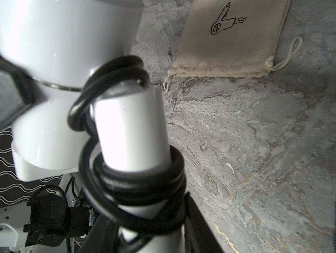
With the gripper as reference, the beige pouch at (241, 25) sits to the right.
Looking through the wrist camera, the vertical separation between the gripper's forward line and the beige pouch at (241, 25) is 84mm up.
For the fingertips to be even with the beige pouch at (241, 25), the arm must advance 266mm.
